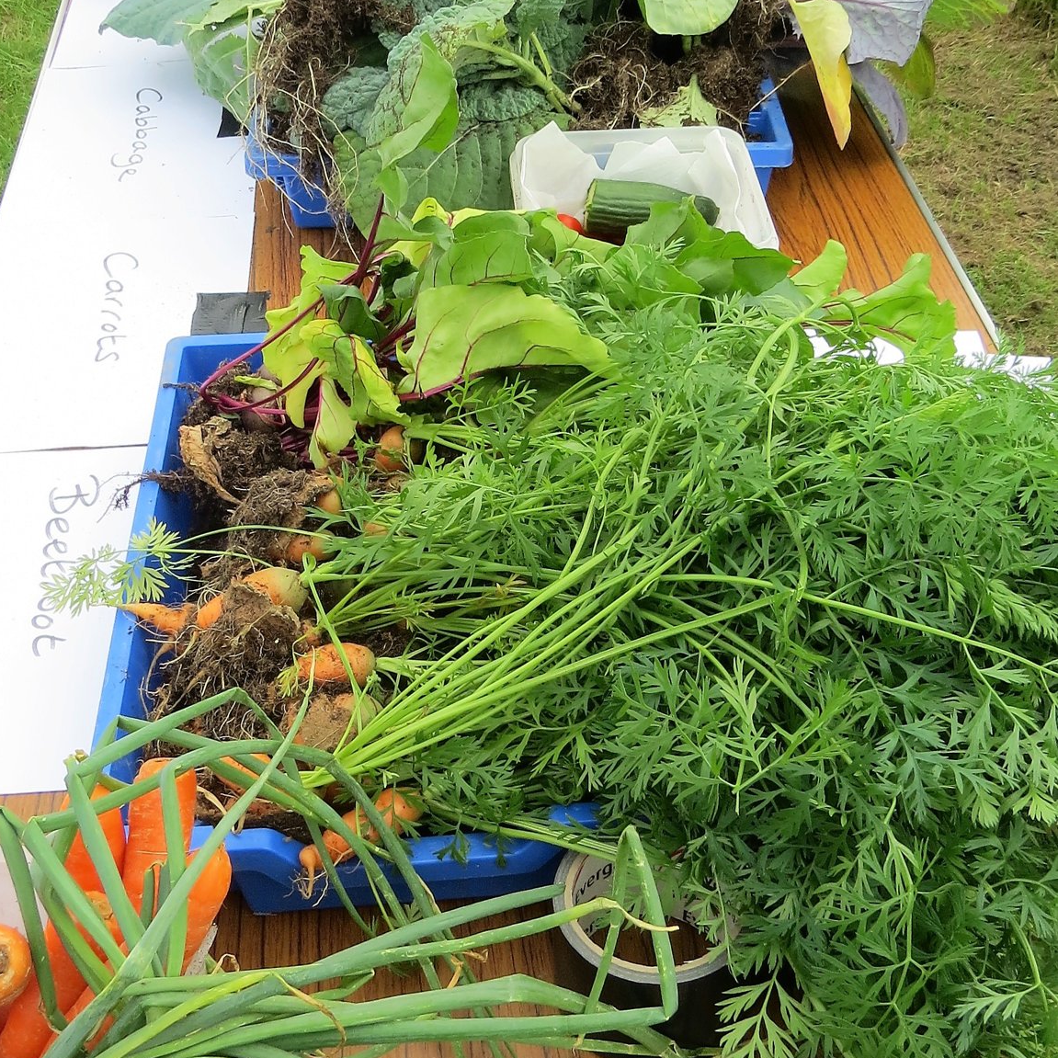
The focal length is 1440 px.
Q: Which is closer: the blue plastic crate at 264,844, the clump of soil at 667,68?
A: The blue plastic crate
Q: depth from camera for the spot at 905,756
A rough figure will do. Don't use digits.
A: Six hundred forty-nine millimetres
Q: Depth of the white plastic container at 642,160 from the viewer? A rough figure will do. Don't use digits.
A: Nine hundred ninety-one millimetres
